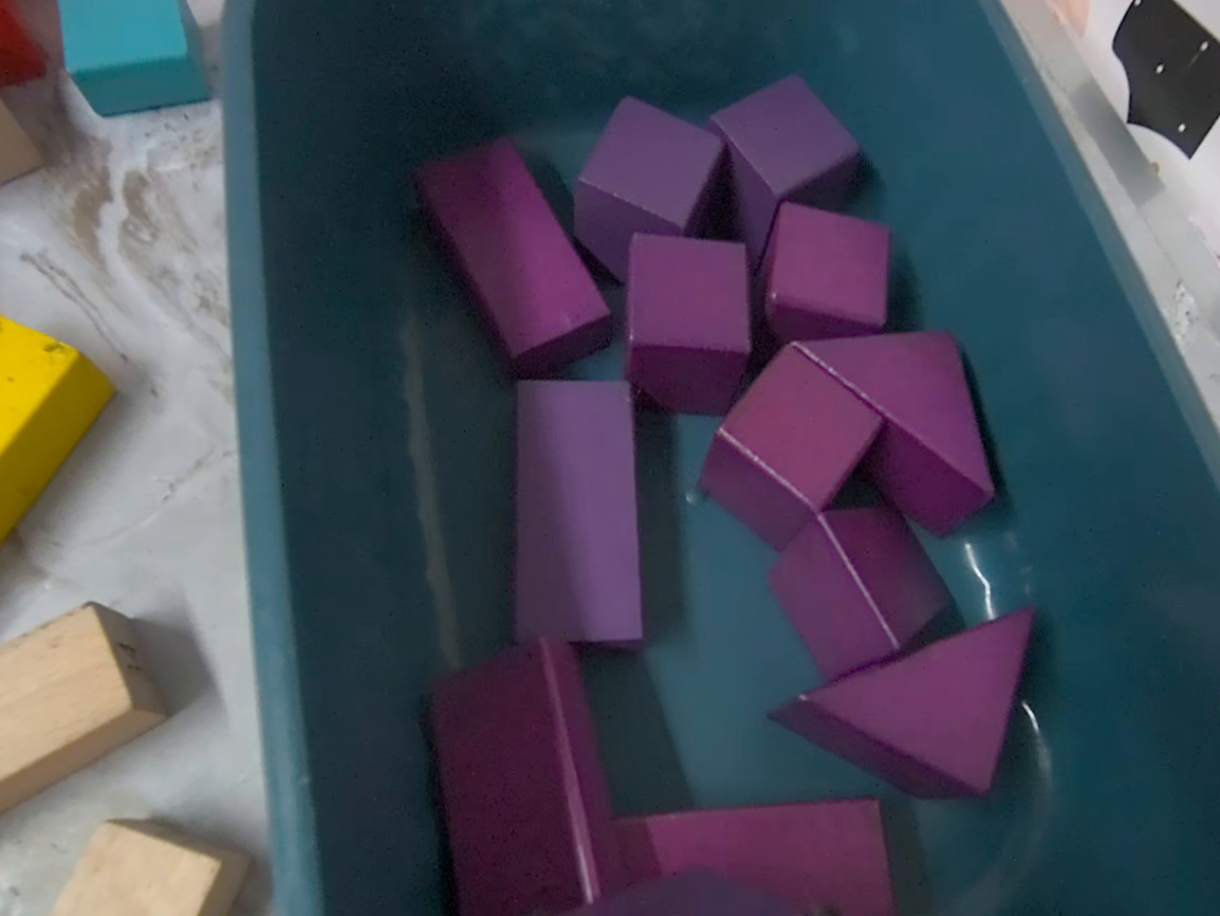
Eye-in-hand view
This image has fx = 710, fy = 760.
How broad is the purple brick near x=542, y=305 in cm? Tell me briefly.
Just about 2.8 cm.
how far the teal cube near x=127, y=28 from the purple brick near x=542, y=305
Use cm. Answer in a sentence.
That's roughly 13.7 cm.
What length does the purple brick near x=542, y=305 have in cm? Answer in a sentence.
That's around 6.0 cm.
